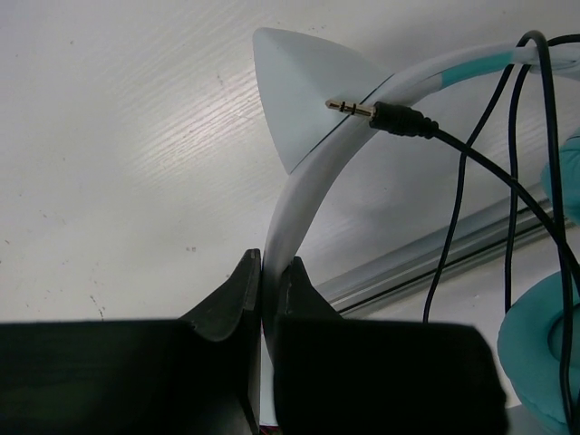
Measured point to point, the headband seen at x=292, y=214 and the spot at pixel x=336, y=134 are twenty-nine millimetres apart.
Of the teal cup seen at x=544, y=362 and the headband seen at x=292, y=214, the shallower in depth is the headband.
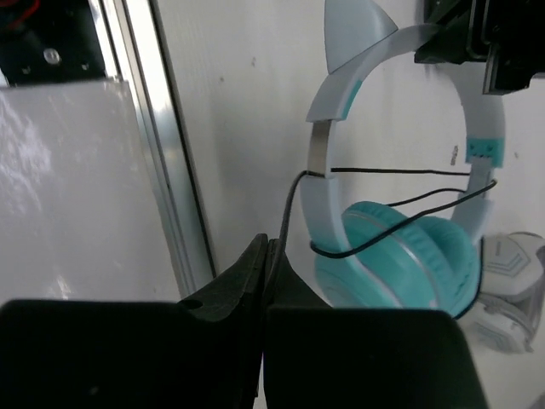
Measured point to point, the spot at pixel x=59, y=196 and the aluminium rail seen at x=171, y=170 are ninety-three millimetres apart.
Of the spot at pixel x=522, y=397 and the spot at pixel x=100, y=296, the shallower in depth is the spot at pixel x=100, y=296.
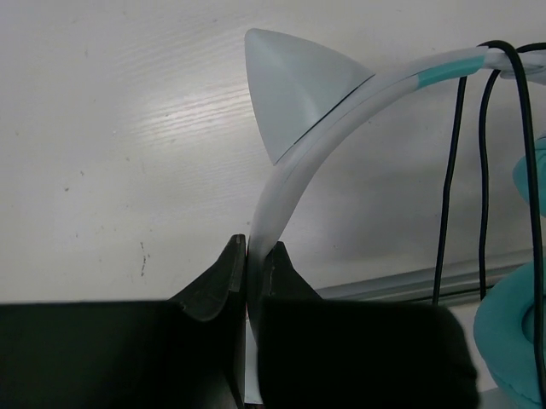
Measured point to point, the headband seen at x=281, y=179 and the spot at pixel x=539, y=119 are two hundred seventy-four millimetres apart.
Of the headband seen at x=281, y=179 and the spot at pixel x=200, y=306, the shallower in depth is the spot at pixel x=200, y=306.
